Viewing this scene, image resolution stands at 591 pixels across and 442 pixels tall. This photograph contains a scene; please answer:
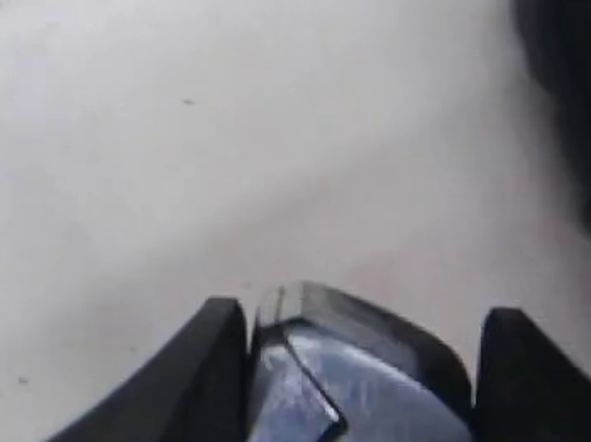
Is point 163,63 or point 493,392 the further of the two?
point 163,63

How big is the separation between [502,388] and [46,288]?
126 mm

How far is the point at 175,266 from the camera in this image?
19.9 cm

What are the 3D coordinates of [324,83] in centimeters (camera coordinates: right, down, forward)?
(0.7, -3.1, 18.8)

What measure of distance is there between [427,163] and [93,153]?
76 millimetres

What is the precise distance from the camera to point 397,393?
115mm

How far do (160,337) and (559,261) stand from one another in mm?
98

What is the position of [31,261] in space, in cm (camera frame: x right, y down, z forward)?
(-6.0, 0.9, 19.7)

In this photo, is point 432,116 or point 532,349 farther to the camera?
point 432,116

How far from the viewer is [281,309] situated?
0.390 feet

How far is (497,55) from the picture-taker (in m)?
0.187

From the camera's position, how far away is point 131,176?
0.192m

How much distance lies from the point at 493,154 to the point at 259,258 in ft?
0.198

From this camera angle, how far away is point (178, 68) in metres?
0.186

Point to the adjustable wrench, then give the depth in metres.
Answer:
(344, 420), 0.117 metres

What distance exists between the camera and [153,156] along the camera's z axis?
0.191 m

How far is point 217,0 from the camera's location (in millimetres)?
182
